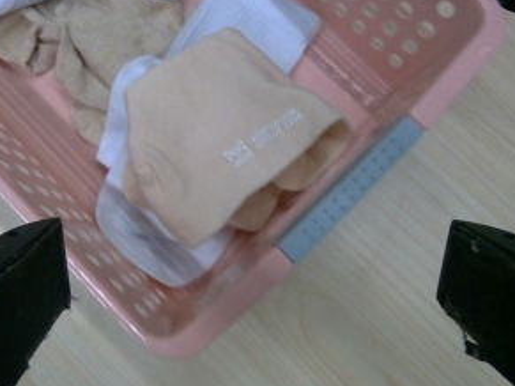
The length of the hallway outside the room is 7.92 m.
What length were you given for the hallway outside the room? The hallway outside the room is 7.92 m long.
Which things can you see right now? I can see a pink basket, beige and white sock-like items, a grey strip on the basket's rim, a light wood-grain surface and two black gripper fingers.
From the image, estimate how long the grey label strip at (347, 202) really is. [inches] 3.0
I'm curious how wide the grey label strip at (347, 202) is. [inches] 0.5
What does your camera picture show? It shows a pink basket holding beige and white sock-like items on a light wood-grain surface, seen between two black gripper fingers.
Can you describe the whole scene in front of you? A pink plastic basket with round holes in its sides sits on a pale wood-grain surface. Inside it are folded beige and white fabric items that look like socks, and a grey strip runs along part of the rim. Two dark gripper fingers show at the left and right edges of the view.
